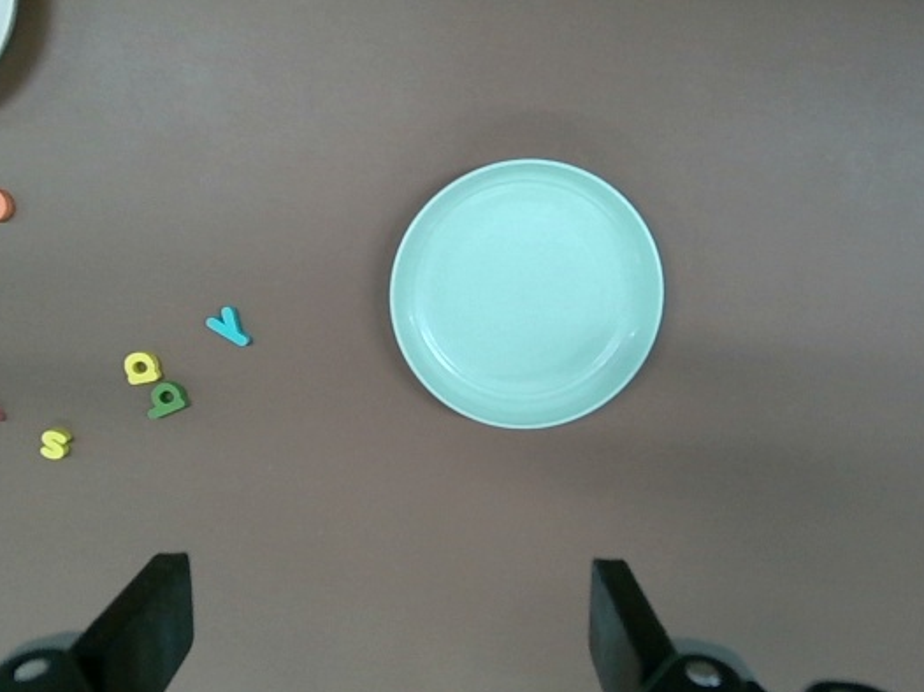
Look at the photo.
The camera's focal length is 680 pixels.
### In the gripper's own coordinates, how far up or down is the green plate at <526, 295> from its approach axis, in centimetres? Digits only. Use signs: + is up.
4.1

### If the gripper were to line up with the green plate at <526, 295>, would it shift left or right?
right

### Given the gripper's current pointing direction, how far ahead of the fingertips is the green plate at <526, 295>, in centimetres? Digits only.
35.7

